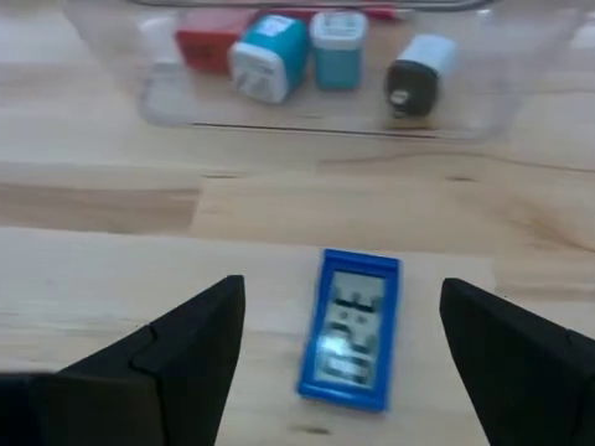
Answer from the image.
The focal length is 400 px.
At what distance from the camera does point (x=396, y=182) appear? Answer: 21.5cm
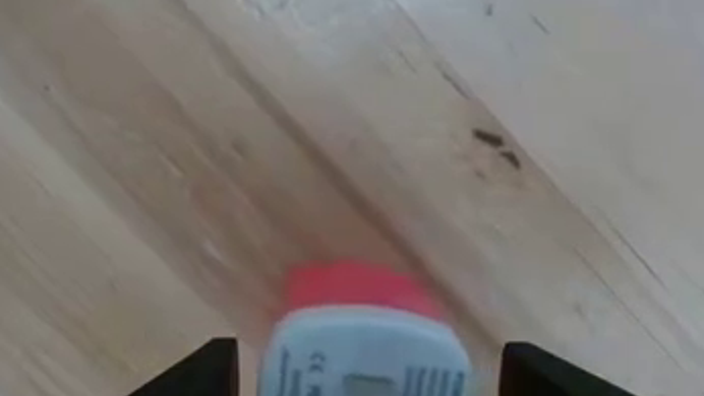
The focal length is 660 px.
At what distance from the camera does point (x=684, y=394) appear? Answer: 13.0cm
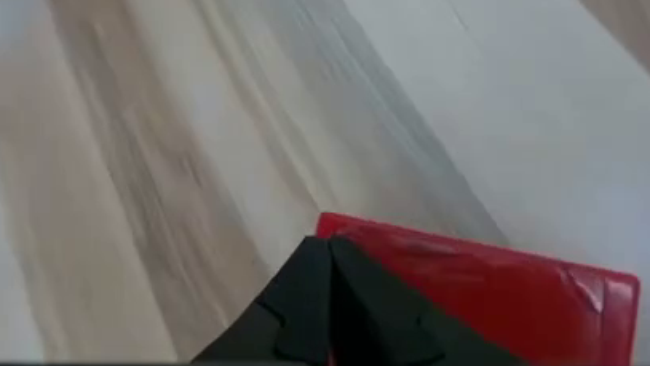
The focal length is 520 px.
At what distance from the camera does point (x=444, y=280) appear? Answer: 9.4cm
